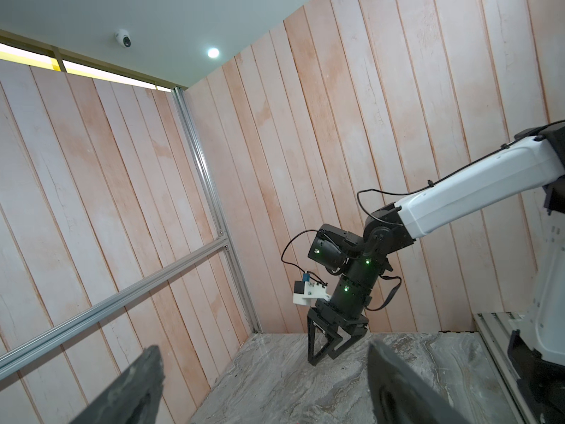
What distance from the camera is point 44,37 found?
5.318ft

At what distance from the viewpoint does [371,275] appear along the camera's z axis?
410 mm

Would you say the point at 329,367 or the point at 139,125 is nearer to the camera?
the point at 329,367

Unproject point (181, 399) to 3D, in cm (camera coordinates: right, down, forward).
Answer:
(-27.6, 47.8, 61.6)

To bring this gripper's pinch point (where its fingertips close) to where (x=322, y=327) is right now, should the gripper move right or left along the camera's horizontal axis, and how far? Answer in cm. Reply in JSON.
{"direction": "right", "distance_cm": 7.4}

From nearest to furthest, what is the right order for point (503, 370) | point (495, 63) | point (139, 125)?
1. point (503, 370)
2. point (495, 63)
3. point (139, 125)

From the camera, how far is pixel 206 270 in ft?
2.67

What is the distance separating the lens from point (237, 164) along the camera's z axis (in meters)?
0.85

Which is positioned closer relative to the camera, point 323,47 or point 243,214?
point 323,47

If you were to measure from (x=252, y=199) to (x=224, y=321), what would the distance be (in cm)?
41.9

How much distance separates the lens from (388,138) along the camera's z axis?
664 mm

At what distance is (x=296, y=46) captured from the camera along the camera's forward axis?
706 mm

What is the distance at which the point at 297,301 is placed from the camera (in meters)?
0.48

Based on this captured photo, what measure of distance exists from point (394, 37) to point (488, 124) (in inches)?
11.50

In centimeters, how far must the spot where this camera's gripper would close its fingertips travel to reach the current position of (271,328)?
90.3

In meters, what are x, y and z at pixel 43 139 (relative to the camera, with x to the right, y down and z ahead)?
(-0.540, -0.155, 0.500)

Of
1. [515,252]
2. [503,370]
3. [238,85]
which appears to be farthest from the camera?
[238,85]

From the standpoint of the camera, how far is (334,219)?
2.486 ft

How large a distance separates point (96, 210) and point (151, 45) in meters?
2.08

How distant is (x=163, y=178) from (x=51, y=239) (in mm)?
333

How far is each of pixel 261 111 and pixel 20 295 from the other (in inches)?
28.52

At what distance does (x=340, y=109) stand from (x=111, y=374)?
2.784 ft

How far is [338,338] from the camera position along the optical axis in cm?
39.6

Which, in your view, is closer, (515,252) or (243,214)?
(515,252)

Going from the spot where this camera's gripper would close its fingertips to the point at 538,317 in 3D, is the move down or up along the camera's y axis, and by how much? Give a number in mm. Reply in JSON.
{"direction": "down", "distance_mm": 94}

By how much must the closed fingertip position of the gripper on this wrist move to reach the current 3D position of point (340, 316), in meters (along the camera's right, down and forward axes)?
(0.102, 0.111, 0.307)

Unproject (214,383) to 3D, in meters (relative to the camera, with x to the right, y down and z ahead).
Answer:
(-0.214, 0.502, 0.718)
